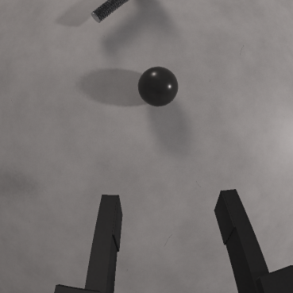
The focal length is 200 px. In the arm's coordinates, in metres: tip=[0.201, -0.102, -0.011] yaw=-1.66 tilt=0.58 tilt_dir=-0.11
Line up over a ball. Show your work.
Ball: at (158, 86)
Where the gripper would land: (160, 179)
Error right in the picture ≈ -0.002 m
Error up in the picture ≈ 0.086 m
Picture right, in the arm's axes = (cos(yaw), sin(yaw)) = (cos(-1.66), sin(-1.66)) = (-0.089, -0.996)
Picture up, in the arm's axes = (-sin(yaw), cos(yaw)) = (0.996, -0.089)
Move = error right · picture right + error up · picture up = -0.002 · (-0.089, -0.996) + 0.086 · (0.996, -0.089) = (0.086, -0.006) m
New position = tip + move = (0.201, -0.102) + (0.086, -0.006) = (0.287, -0.108) m
Distance to move = √(0.086² + (-0.006)²) = 0.086 m
Lined up already (within 0.02 m)? 0.086 ≥ 0.02, so no
